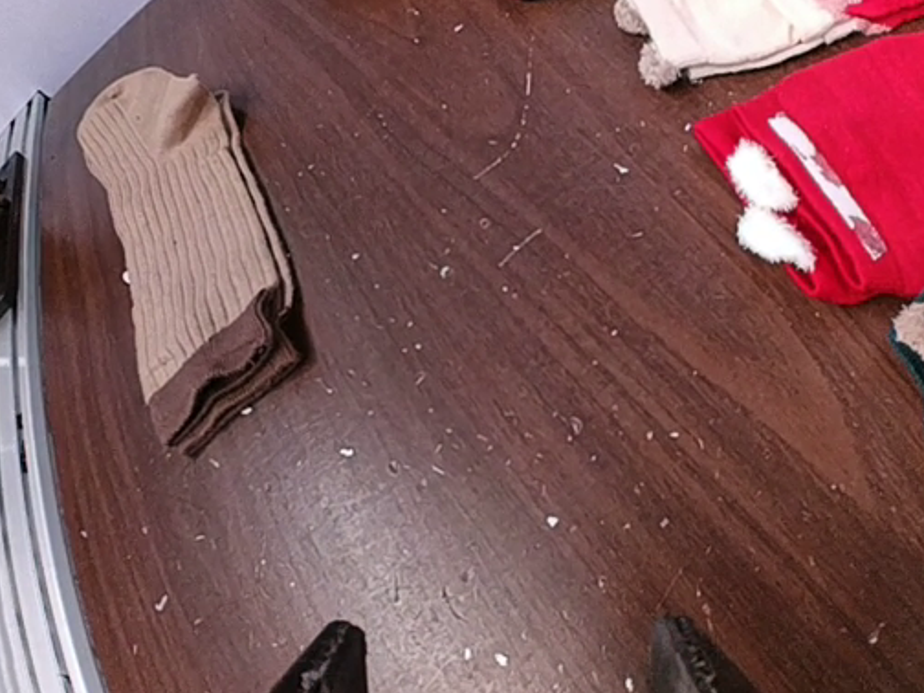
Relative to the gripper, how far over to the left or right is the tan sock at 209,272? Left: 12.6 cm
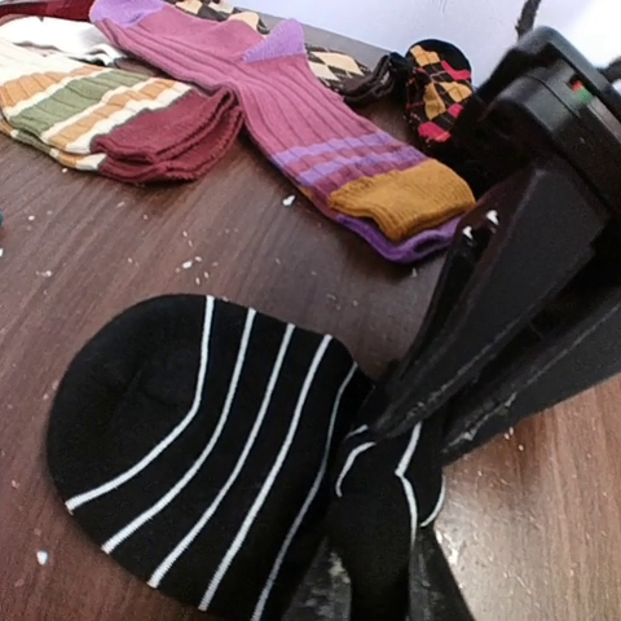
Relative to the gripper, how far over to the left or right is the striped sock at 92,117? Left: 14.3 cm
